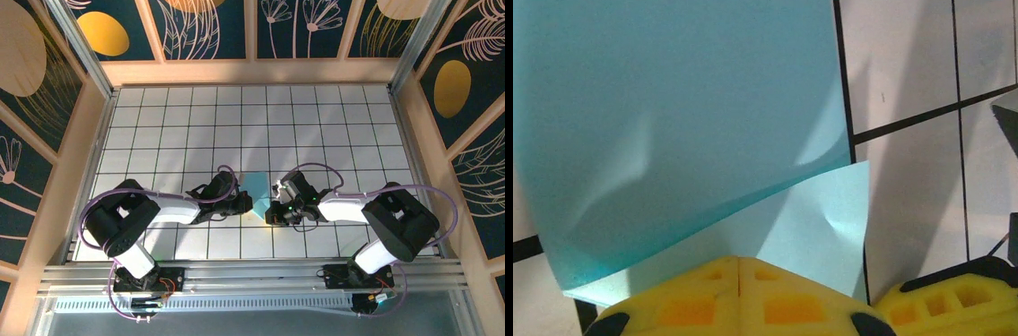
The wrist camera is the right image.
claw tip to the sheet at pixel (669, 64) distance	5.7 cm
